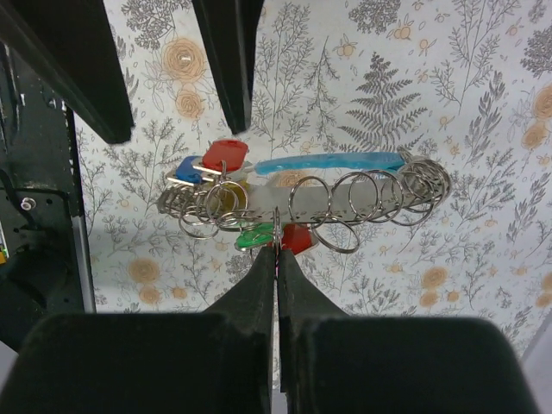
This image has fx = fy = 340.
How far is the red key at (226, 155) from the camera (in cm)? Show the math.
True size ≈ 2.4 cm
Endpoints: (203, 155), (245, 155)
Size in the image = 245 − 203 = 42 px
Distance = focal length × true size / size in the image = 340 × 2.4 / 42 = 19.4 cm
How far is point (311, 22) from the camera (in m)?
0.326
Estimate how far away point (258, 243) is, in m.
0.155
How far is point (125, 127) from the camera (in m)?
0.111
